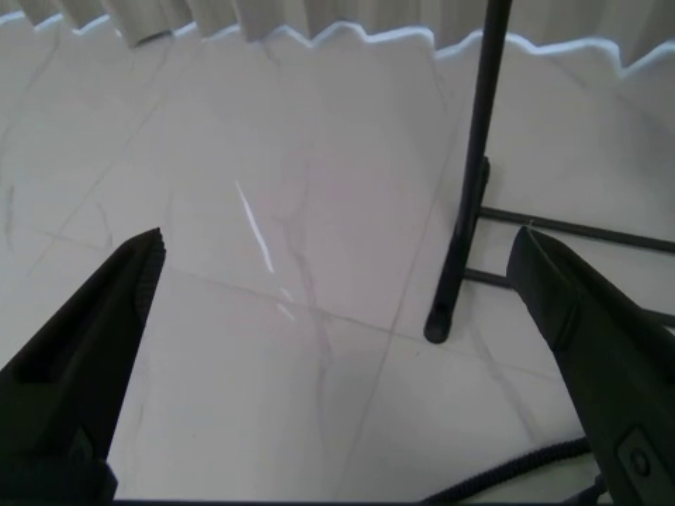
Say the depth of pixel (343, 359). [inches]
Looks like 30.5 inches.
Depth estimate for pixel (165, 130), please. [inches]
Looks like 44.4 inches.
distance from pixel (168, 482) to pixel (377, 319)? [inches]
Close to 17.0 inches.
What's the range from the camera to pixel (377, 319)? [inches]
Roughly 31.7 inches from the viewpoint.
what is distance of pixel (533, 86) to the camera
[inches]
About 41.4 inches.
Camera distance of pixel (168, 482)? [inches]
I'd say 27.4 inches.
